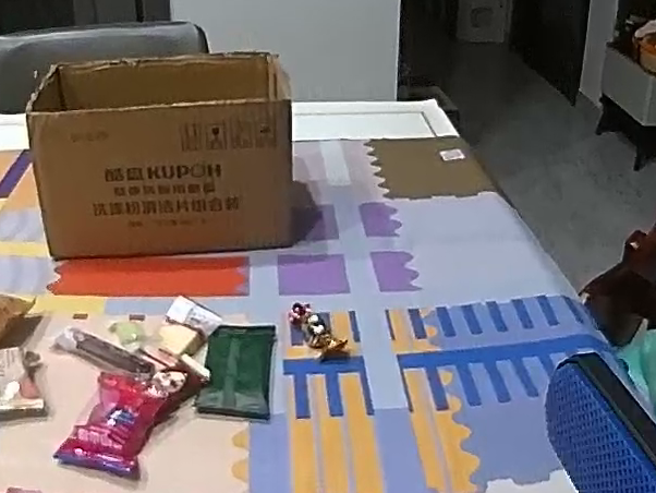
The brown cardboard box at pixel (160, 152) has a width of 23.2 cm.
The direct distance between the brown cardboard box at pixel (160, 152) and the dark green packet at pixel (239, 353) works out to 19.0 cm.
